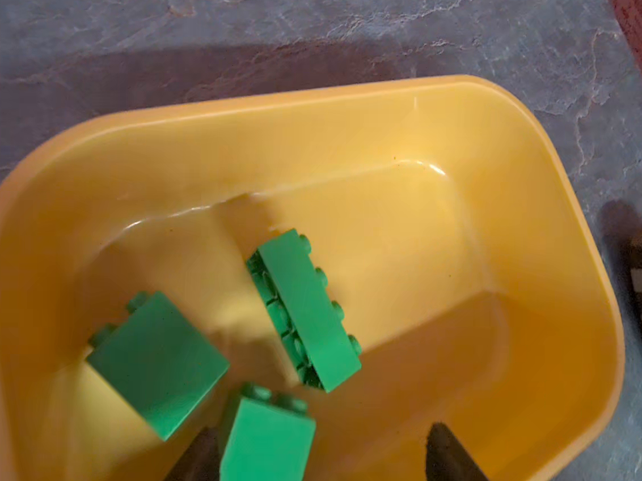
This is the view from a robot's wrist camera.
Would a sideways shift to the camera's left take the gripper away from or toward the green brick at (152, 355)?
toward
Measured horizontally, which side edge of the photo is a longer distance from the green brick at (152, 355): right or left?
right
